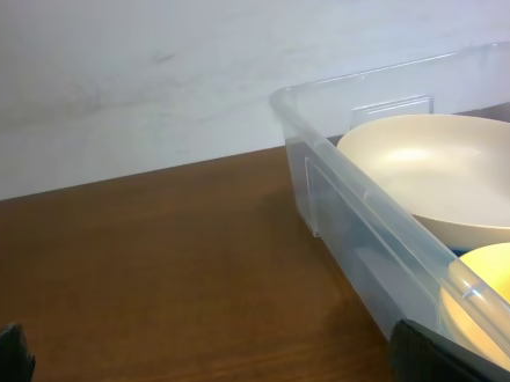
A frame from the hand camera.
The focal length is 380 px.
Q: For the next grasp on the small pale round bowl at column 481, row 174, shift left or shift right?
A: right
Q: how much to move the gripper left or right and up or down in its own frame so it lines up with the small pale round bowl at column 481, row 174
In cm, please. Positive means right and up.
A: (27.2, -6.2)
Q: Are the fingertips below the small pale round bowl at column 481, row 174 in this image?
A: yes
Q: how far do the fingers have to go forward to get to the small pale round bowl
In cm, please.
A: 28.5
